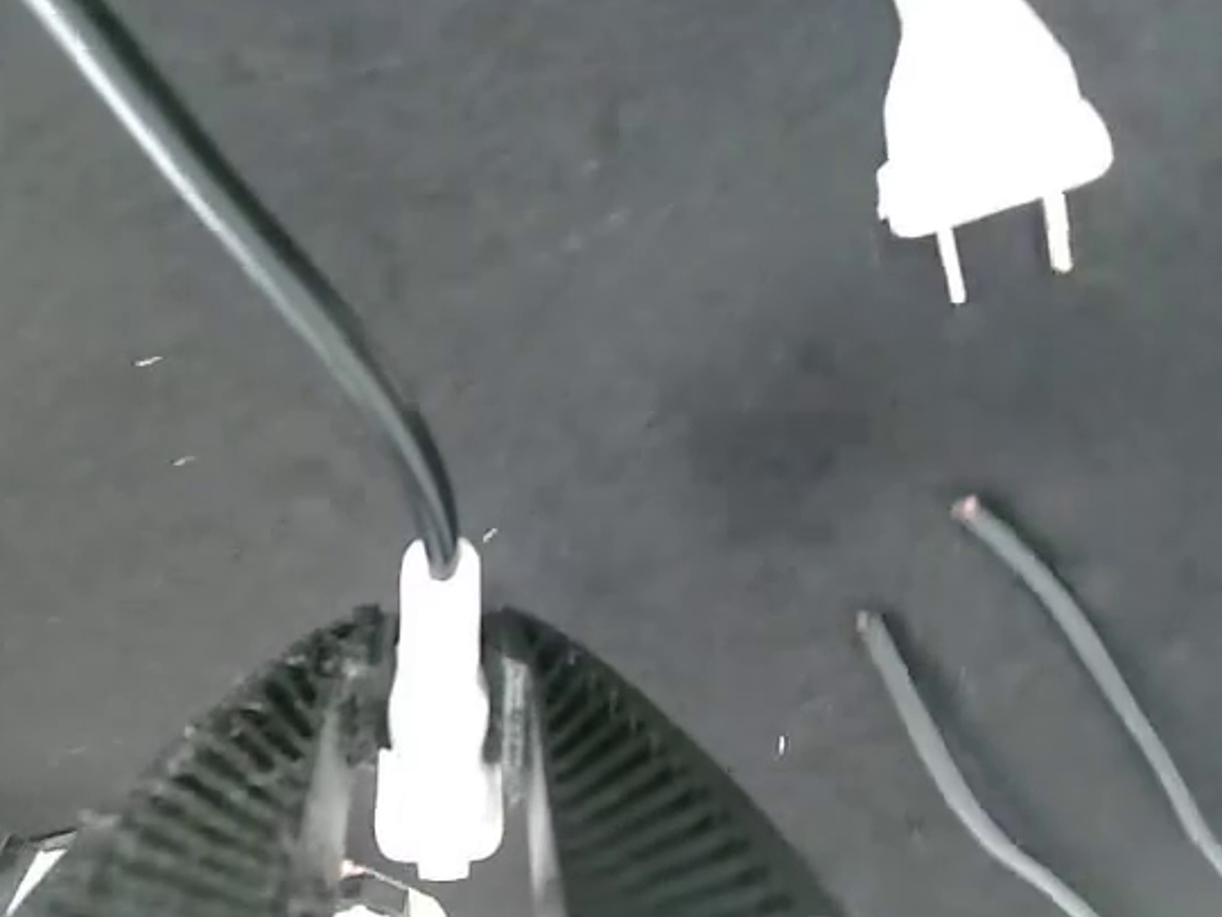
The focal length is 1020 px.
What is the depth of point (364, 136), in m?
0.14
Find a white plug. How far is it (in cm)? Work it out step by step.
Position in the image: (432, 748)
Edge pixels: (439, 579), (439, 879)
Apparent span = 879 − 579 = 300 px
Physical span ≈ 3.7 cm
Depth = focal length × physical span ÷ apparent span = 1020 × 3.7 ÷ 300 = 12.6 cm
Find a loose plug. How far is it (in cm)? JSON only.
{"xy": [985, 114], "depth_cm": 11.9}
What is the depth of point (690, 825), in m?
0.10
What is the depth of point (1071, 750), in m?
0.20
